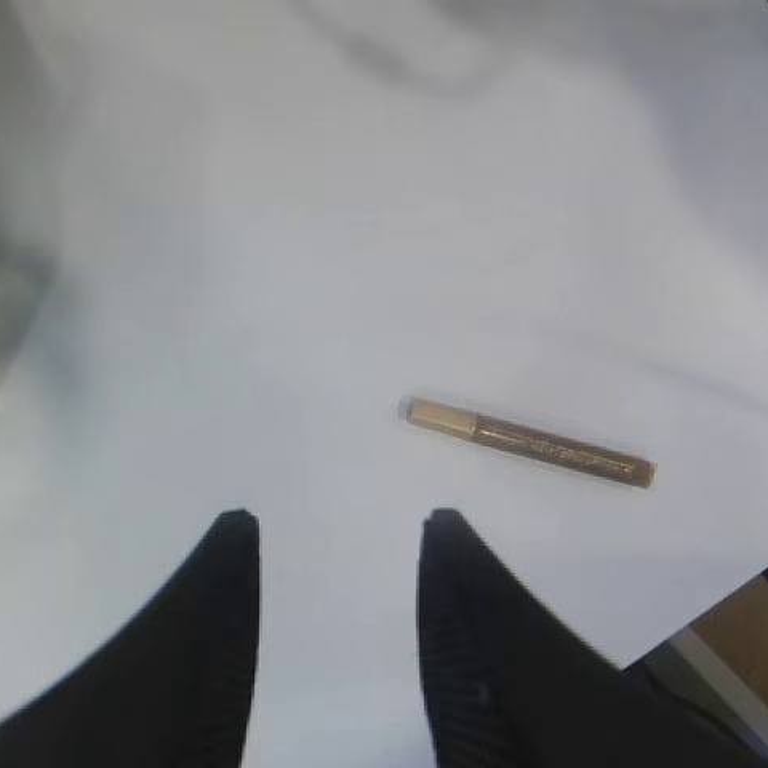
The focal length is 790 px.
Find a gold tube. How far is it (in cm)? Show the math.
Location: (504, 436)
Edges: (407, 409), (653, 477)
Apparent size = sqrt((653 - 407)**2 + (477 - 409)**2) = 255 px
Real size ~ 12.8 cm
Distance = focal length * real size / apparent size = 790 * 12.8 / 255 = 39.7 cm
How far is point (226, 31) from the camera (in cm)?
37.9
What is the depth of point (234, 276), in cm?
37.7
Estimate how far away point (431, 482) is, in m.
0.389
